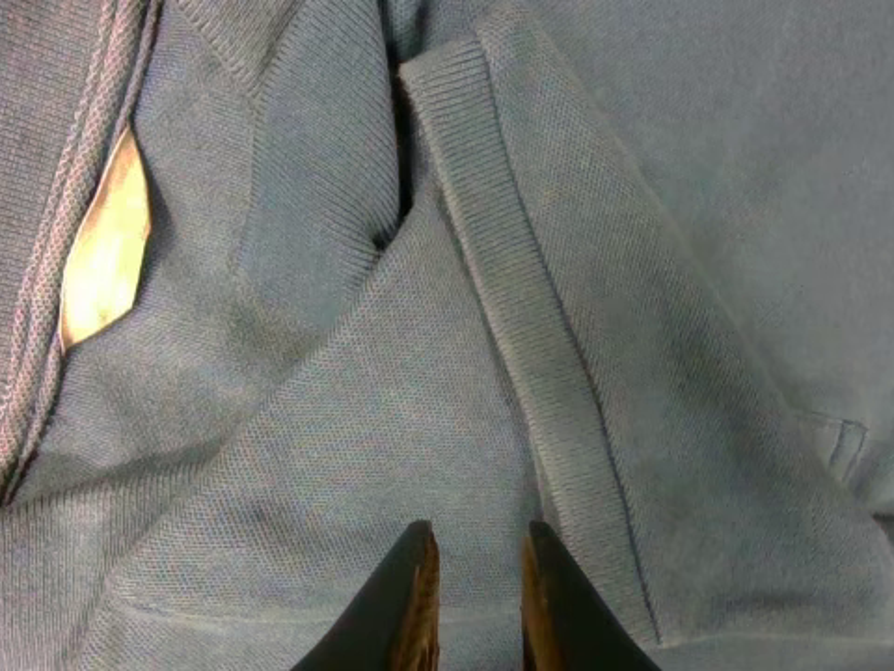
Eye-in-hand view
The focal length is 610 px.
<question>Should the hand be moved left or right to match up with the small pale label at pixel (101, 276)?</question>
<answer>left</answer>
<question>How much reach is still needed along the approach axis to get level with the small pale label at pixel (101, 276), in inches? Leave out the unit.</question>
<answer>2.2</answer>
